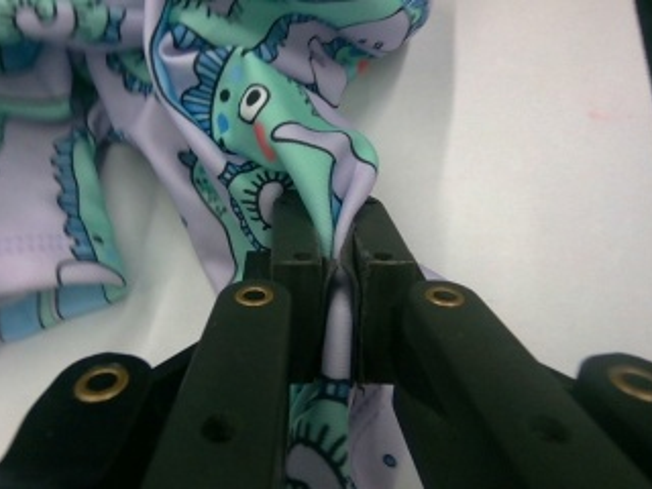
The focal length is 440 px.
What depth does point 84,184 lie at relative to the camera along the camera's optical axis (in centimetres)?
13.9

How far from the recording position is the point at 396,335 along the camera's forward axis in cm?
8.2

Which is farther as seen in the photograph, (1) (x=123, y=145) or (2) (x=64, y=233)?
(1) (x=123, y=145)

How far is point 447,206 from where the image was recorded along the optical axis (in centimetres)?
13.5

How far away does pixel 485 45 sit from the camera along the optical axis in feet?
0.550

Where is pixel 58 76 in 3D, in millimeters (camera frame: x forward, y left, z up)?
(141, 90, 56)

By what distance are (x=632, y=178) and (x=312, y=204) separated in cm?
10.2

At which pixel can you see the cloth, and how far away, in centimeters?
(333,219), 9.9 centimeters

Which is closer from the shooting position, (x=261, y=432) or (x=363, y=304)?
(x=261, y=432)

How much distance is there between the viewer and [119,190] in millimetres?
149

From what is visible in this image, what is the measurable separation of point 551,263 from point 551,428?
82 mm

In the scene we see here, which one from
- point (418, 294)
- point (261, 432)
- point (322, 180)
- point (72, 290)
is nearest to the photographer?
point (261, 432)

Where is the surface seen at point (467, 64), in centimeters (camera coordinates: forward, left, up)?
(16.3, -5.1, 6.5)

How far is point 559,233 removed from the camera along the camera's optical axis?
13.0 centimetres

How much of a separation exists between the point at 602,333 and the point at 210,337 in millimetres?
101

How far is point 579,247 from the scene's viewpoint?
12.7 cm

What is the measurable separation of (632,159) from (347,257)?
0.341 ft

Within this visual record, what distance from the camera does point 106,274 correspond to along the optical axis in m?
0.128
